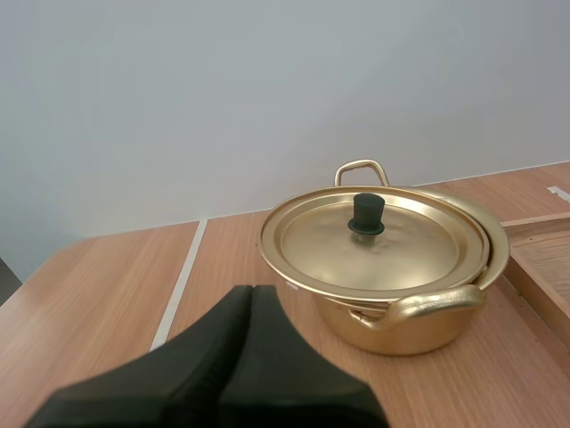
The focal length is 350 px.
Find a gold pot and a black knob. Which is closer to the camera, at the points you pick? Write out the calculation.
Gold pot: pixel (392, 276), depth ≈ 22.6 cm
Black knob: pixel (366, 216), depth ≈ 25.8 cm
Depths: 22.6 < 25.8
Closer to the camera: gold pot
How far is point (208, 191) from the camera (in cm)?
48.2
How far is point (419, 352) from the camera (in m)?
0.248
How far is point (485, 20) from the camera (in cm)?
37.7
